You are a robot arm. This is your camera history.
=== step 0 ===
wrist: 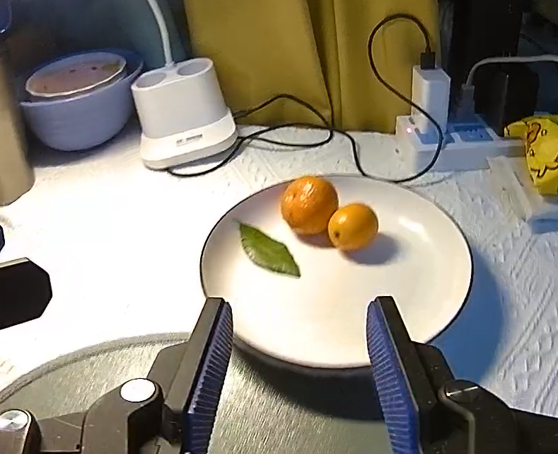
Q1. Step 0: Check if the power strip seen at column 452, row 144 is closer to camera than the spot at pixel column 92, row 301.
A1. no

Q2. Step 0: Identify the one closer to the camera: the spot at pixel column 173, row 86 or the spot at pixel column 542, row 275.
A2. the spot at pixel column 542, row 275

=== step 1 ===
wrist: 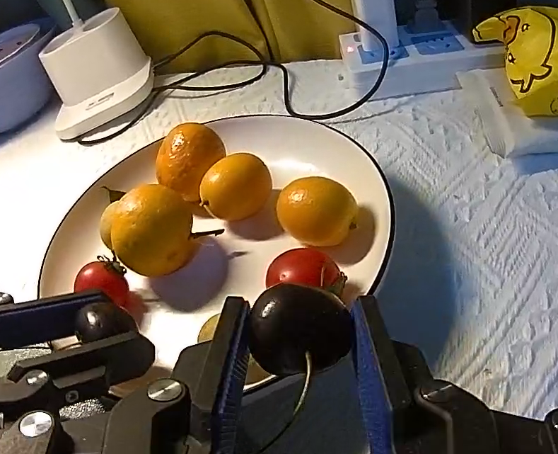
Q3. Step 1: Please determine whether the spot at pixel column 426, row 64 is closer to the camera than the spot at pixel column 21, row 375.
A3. no

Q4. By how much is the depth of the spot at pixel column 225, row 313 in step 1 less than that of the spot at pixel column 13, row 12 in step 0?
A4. 30.9cm

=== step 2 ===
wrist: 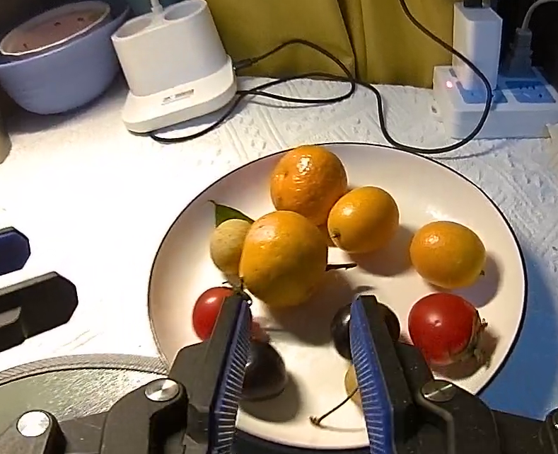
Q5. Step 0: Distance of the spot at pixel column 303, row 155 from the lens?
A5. 43.2cm

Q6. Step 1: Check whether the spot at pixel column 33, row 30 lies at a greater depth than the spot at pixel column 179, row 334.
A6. yes

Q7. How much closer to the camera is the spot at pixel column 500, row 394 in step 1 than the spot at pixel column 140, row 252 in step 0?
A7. 19.2cm

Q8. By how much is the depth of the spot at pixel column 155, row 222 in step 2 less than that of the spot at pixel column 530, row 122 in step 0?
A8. 5.7cm

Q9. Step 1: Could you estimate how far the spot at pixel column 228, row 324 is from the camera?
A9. 10.6cm

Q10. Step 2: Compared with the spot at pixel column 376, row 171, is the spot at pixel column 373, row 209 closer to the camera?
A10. yes

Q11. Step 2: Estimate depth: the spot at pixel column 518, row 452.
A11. 6.3cm

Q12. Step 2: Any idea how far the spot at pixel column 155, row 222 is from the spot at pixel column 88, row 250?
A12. 4.9cm

